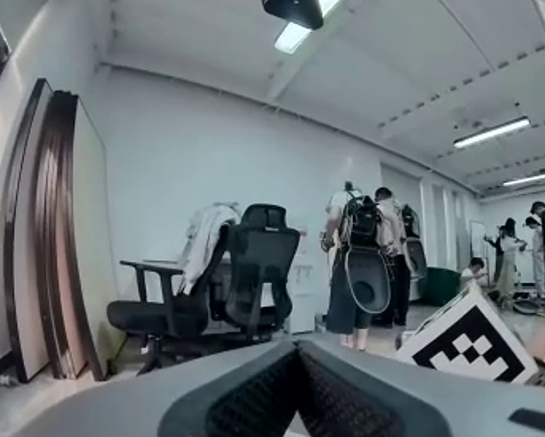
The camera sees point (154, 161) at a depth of 2367 millimeters.
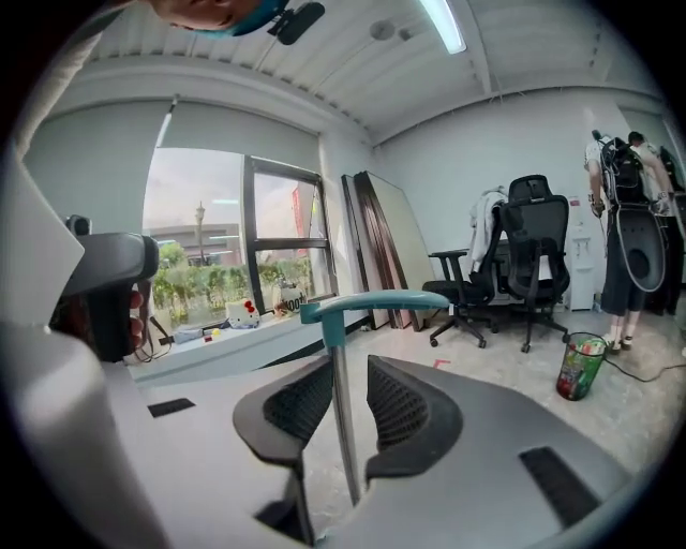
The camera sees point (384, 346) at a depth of 1339 millimeters.
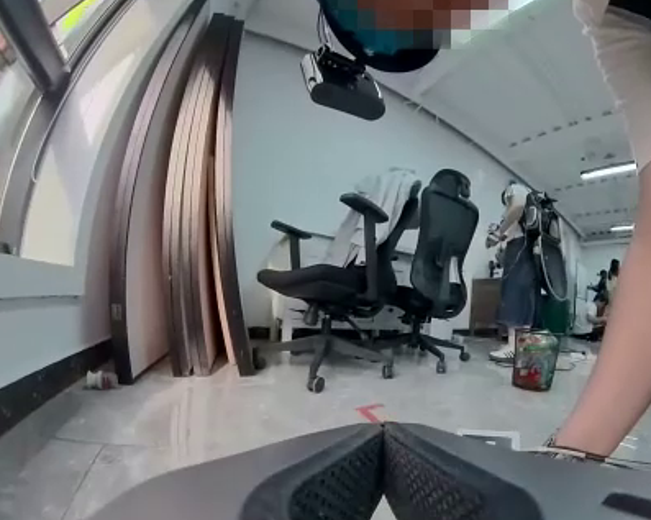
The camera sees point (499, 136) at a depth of 2966 millimeters.
